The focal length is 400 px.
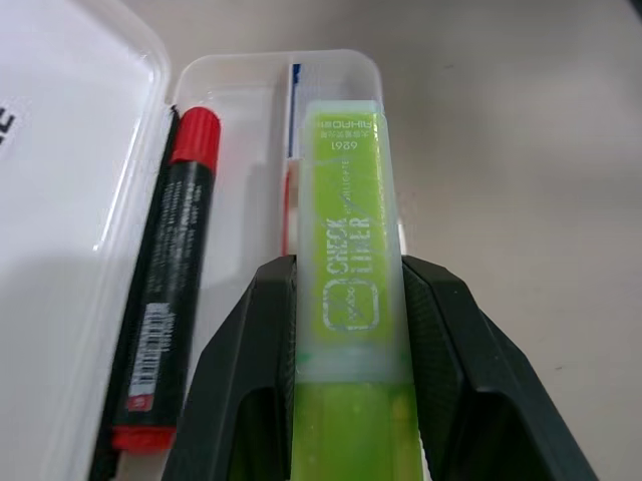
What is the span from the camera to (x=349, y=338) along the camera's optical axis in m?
0.081

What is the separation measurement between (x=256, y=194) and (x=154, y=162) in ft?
0.122

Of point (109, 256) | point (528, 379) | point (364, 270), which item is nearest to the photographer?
point (528, 379)

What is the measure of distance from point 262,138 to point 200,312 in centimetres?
7.5

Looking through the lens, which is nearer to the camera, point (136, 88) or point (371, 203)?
point (371, 203)

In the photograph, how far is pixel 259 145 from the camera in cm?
16.0

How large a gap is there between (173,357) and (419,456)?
71 mm

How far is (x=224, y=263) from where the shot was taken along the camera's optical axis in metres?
0.136

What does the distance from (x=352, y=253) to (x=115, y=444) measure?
0.082 meters

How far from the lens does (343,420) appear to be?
0.077 m

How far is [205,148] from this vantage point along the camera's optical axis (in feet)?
0.485

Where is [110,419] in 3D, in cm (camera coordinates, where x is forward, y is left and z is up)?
(10.4, 5.6, -4.8)

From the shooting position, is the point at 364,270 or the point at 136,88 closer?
the point at 364,270

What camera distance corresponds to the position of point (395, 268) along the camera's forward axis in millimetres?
89

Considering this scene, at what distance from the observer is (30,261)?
9.8 cm

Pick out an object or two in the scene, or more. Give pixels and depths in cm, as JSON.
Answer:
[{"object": "light-green marker", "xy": [345, 265], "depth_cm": 8.8}, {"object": "red marker", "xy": [169, 292], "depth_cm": 11.9}]

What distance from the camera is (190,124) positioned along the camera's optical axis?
152 millimetres

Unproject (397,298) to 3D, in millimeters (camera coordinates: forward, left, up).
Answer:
(86, -17, -12)
